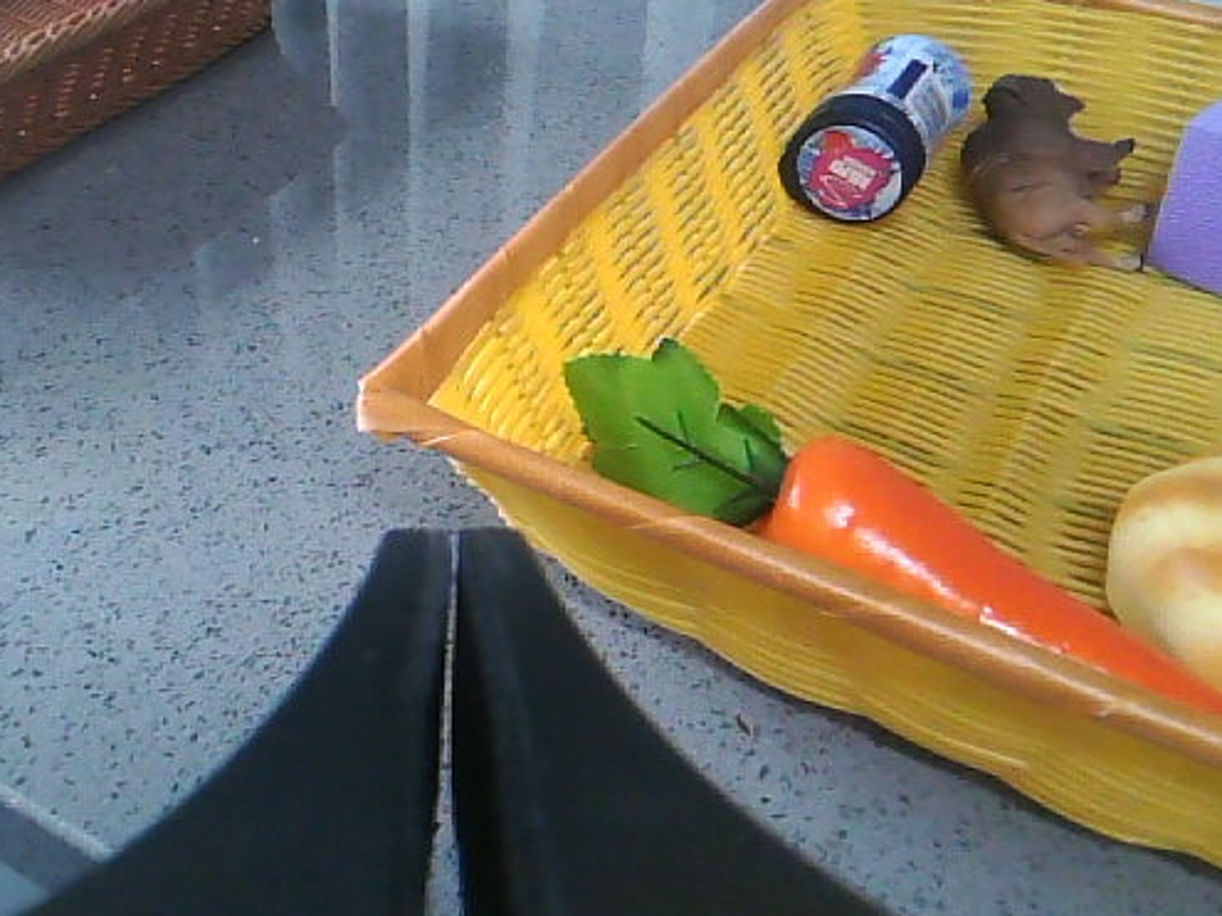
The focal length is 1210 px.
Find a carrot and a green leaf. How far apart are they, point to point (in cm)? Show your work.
Carrot: pixel (850, 509), depth ≈ 29.9 cm
Green leaf: pixel (660, 423), depth ≈ 32.1 cm
Offset in the image plane ≈ 4.7 cm
Depth offset = 32.1 − 29.9 = 2.2 cm
Straight-line distance = √(offset in the image plane² + depth offset²) = √(4.7² + 2.2²) = 5.2 cm
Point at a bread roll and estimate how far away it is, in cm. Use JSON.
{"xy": [1181, 529], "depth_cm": 30.6}
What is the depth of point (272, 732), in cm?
7.9
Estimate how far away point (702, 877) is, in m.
0.060
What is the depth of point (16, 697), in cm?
32.2
